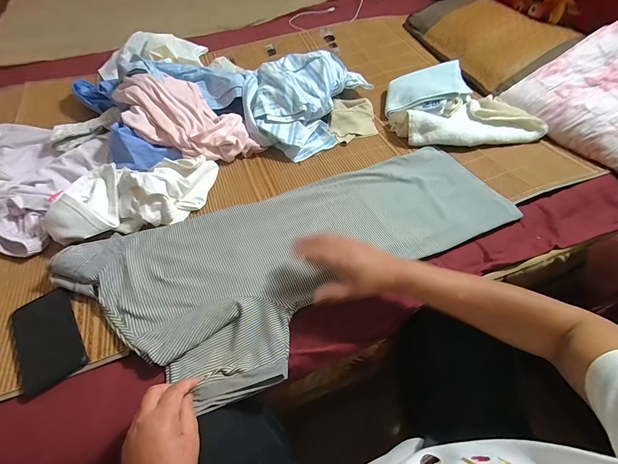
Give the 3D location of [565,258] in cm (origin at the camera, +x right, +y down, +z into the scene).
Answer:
(48.2, 5.0, 56.4)

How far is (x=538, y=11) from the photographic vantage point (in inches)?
40.16

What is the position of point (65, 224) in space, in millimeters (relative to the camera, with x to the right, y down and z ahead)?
(-441, -14, 543)

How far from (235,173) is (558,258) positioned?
686 millimetres

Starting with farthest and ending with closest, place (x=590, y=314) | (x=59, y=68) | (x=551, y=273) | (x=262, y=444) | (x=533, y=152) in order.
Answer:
(x=59, y=68)
(x=533, y=152)
(x=551, y=273)
(x=262, y=444)
(x=590, y=314)

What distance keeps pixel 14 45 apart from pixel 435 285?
1.936 meters

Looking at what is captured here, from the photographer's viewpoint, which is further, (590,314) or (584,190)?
(584,190)

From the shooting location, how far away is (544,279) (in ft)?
2.001

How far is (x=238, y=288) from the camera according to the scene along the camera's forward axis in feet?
1.628

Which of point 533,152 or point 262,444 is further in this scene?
point 533,152

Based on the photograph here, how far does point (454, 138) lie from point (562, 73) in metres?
0.319

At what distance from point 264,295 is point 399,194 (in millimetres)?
363

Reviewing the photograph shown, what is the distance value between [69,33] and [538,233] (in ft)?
6.684

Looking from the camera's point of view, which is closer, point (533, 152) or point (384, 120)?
point (533, 152)

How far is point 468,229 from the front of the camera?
0.565 m

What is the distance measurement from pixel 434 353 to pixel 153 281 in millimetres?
505

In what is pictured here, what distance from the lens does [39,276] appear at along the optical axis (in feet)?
1.749

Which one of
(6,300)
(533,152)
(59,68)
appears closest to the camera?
(6,300)

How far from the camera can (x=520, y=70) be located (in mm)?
845

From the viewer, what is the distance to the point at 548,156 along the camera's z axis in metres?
0.678

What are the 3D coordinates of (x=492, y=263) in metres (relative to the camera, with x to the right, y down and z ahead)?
(0.330, 0.057, 0.539)

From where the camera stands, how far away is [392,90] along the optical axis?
33.58 inches

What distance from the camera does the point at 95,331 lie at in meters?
0.471
